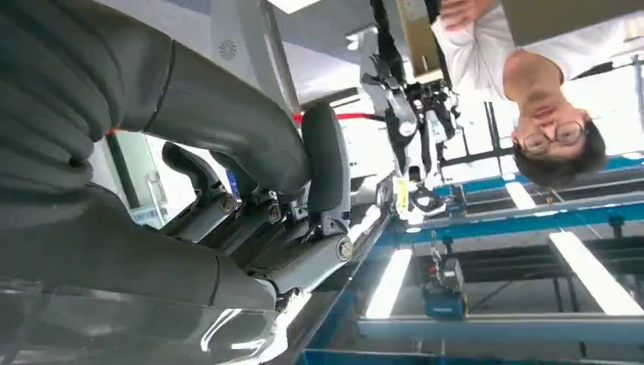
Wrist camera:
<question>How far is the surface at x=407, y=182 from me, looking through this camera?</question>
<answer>2.14 m.</answer>
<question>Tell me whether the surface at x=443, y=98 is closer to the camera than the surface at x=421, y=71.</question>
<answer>No.</answer>
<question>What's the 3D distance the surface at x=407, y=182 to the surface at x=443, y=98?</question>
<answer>Approximately 2.77 m.</answer>
